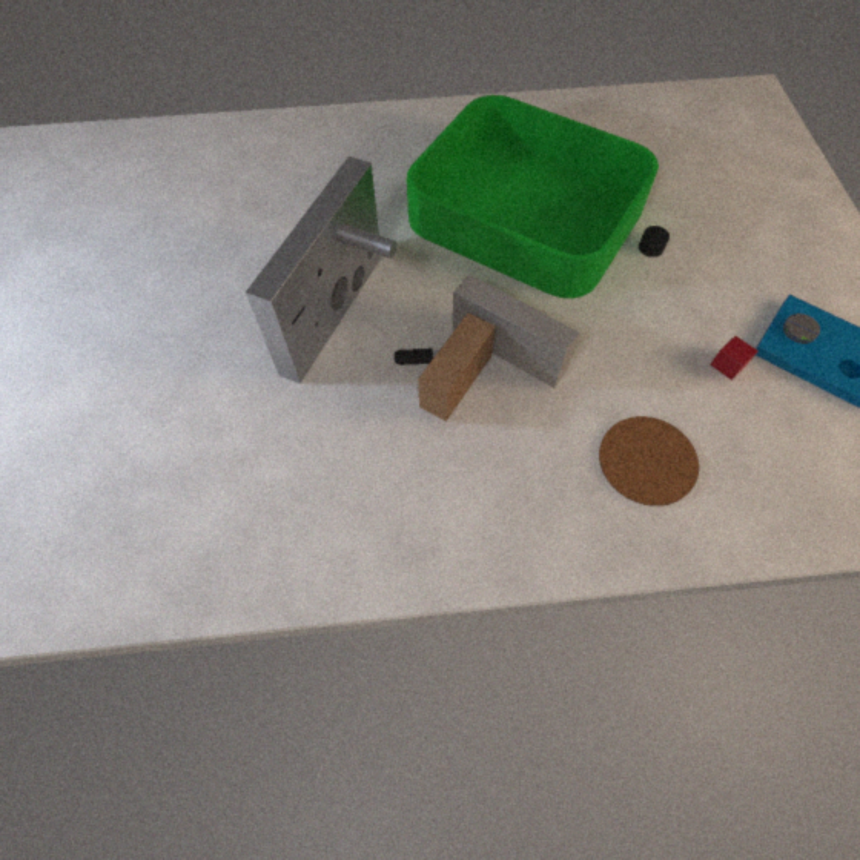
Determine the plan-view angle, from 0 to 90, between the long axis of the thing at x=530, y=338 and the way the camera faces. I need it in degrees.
53
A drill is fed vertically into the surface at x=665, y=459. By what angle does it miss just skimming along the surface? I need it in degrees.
90
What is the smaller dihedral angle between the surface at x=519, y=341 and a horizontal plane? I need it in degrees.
90
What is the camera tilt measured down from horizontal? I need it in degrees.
62
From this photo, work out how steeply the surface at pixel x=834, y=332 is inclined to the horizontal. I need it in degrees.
0
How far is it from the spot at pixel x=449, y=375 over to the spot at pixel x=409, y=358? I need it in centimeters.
7
